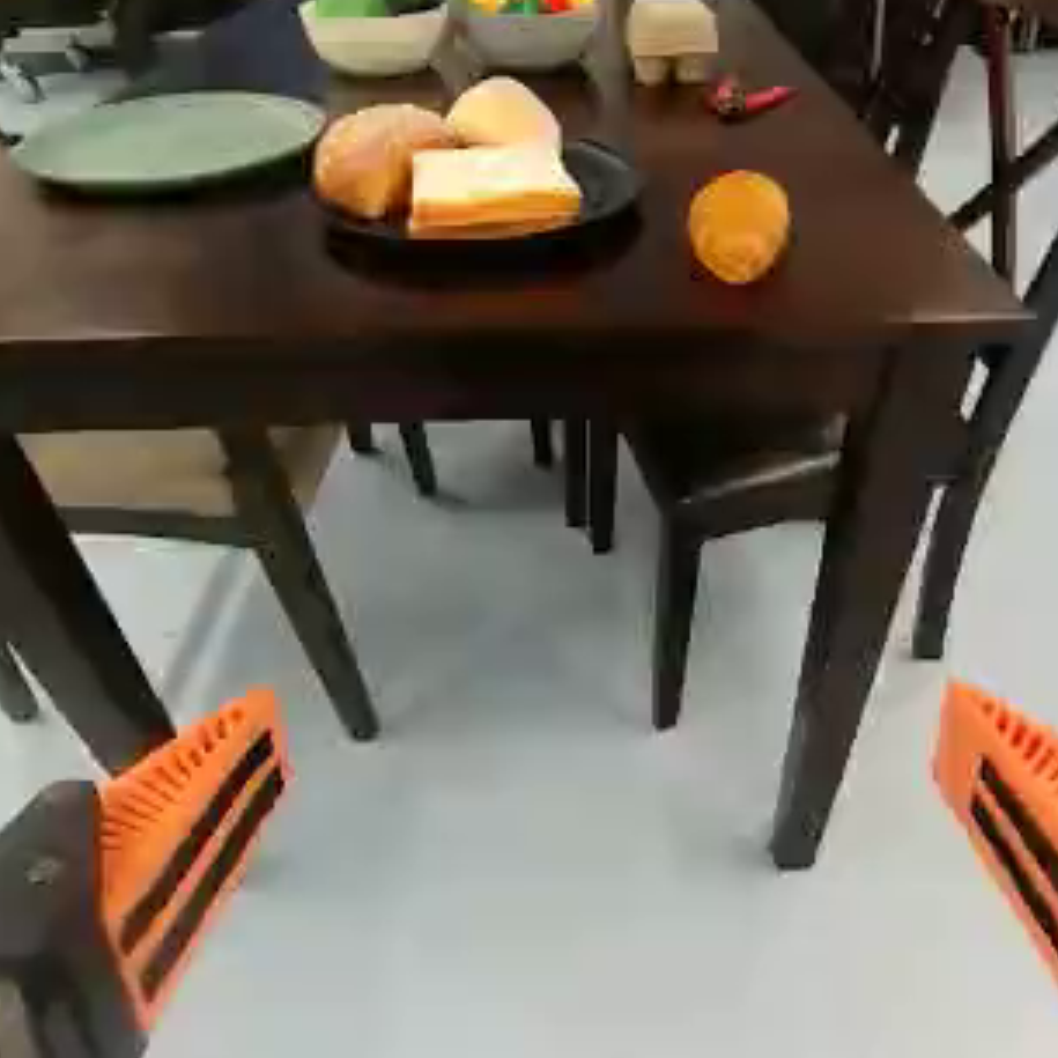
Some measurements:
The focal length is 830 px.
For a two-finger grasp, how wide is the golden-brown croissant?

6.6 cm

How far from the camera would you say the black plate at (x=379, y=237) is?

56.9 cm

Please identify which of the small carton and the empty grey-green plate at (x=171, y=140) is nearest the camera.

the empty grey-green plate

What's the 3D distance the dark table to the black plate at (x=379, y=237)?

19.4 cm

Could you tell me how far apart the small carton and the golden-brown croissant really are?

49.7 cm

